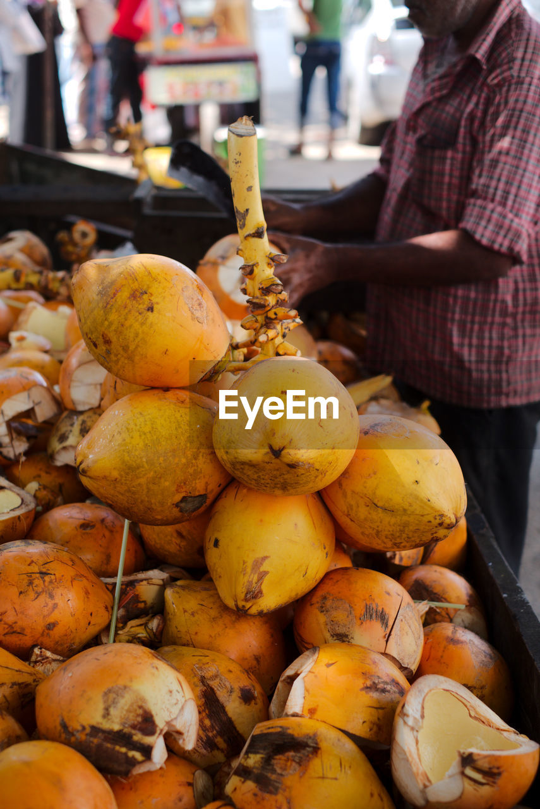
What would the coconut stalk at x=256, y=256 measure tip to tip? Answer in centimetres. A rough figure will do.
roughly 33 centimetres
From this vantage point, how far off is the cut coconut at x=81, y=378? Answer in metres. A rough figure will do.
roughly 1.53 metres
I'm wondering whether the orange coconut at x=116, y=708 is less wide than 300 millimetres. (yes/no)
yes
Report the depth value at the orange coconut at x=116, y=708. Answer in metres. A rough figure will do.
roughly 1.11 metres
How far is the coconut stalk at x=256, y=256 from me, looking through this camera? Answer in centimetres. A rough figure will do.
roughly 131 centimetres
